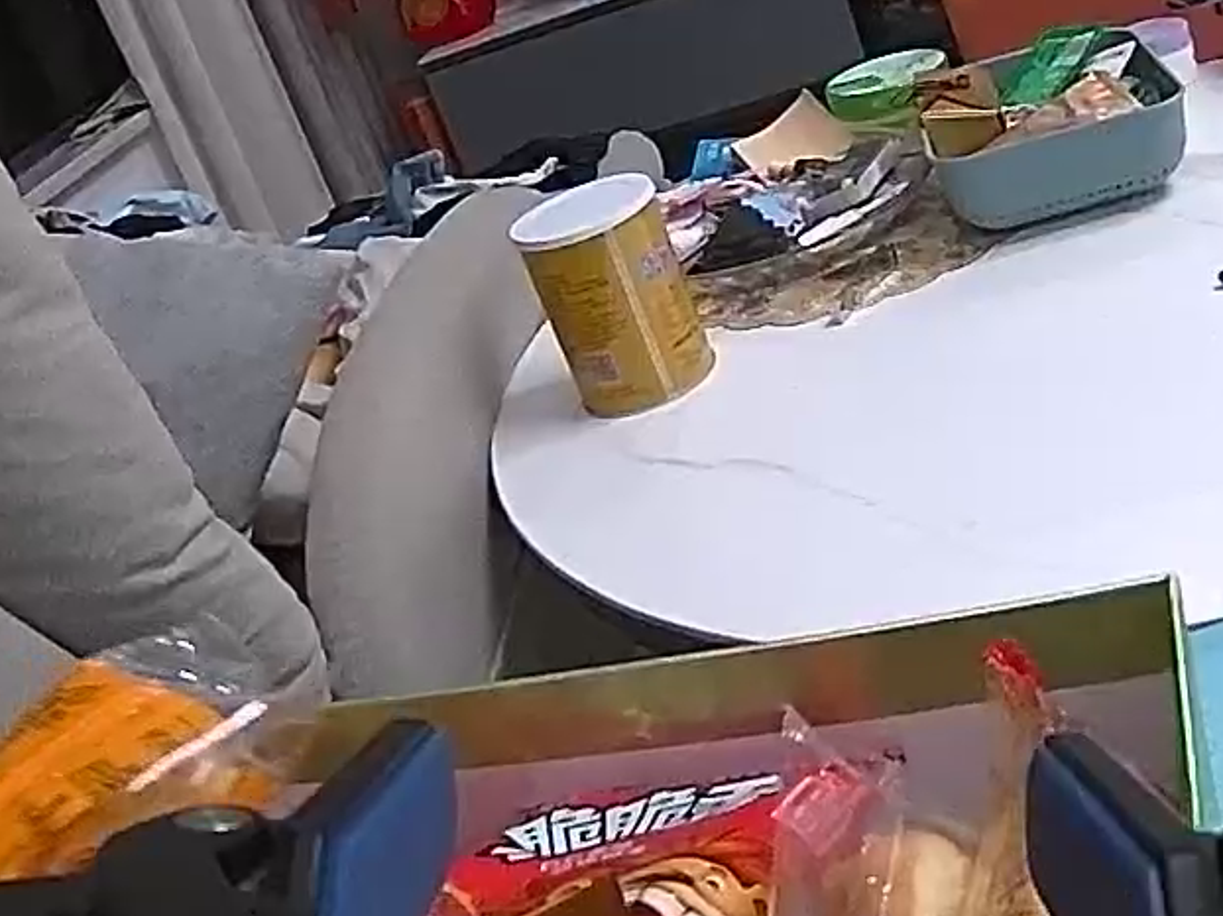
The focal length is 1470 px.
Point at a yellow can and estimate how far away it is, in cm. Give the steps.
Position in the image: (608, 282)
Edges: (549, 323), (681, 272)
Span in pixels = √((681 − 549)² + (323 − 272)²) = 142 px
Actual span ≈ 7.8 cm
Distance = focal length × actual span ÷ span in pixels = 1470 × 7.8 ÷ 142 = 80.7 cm
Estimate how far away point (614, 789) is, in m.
0.32
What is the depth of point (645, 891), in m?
0.24
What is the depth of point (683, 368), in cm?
82.9
